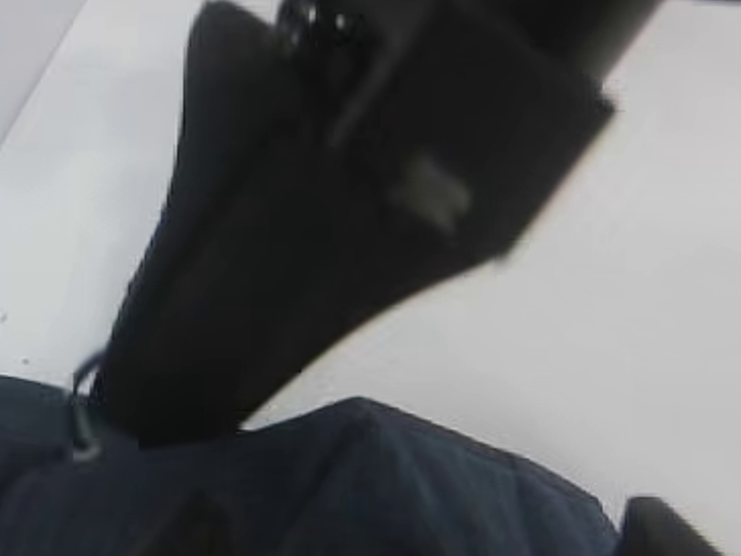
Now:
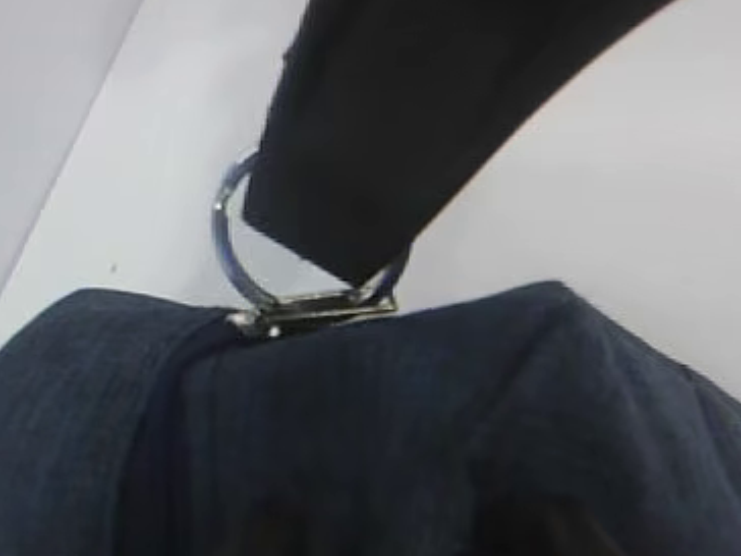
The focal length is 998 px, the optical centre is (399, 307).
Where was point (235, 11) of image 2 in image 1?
[141, 75]
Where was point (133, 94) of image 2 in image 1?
[35, 148]
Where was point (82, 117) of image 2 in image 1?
out of view
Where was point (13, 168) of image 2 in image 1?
out of view
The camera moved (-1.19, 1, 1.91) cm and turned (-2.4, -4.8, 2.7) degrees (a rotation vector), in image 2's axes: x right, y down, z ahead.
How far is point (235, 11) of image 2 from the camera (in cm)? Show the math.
Same point in image 1: (141, 75)
Lens distortion: small
Corrected for the turn = (141, 75) rotated by (2.4, 4.8, -2.7) degrees = (215, 46)
Shift in y = 46 − 11 = 35 px
Pixels from centre = 46 − 307 = -261 px
Depth = (focal length × move down − pixels from centre × move ahead) ÷ shift = (998 × 1 − (-261) × 1.91) ÷ 35 = (998 − (-498.51)) ÷ 35 = 1496.51 ÷ 35 = 42.8 cm
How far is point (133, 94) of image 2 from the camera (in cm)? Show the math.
Same point in image 1: (35, 148)
Lens distortion: small
Corrected for the turn = (35, 148) rotated by (2.4, 4.8, -2.7) degrees = (117, 125)
Shift in y = 125 − 94 = 31 px
Pixels from centre = 125 − 307 = -182 px
Depth = (focal length × move down − pixels from centre × move ahead) ÷ shift = (998 × 1 − (-182) × 1.91) ÷ 31 = (998 − (-347.62)) ÷ 31 = 1345.62 ÷ 31 = 43.4 cm
